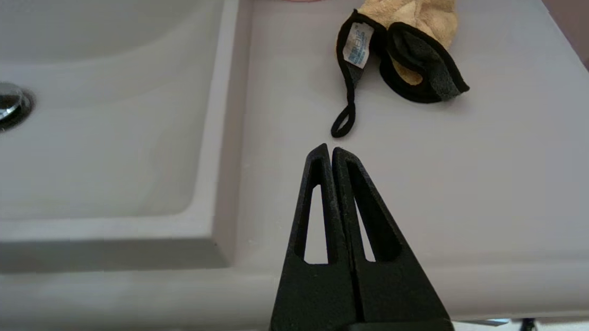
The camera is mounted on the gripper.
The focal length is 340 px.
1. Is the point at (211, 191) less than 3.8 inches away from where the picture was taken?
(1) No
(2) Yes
(1)
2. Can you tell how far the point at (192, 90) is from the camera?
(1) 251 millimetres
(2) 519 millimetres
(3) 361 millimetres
(3)
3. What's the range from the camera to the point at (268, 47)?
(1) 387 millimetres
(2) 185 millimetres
(1)
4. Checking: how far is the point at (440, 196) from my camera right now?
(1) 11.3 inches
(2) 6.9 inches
(1)
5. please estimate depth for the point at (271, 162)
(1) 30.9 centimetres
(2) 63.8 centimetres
(1)
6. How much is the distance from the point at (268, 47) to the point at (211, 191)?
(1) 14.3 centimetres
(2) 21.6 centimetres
(2)
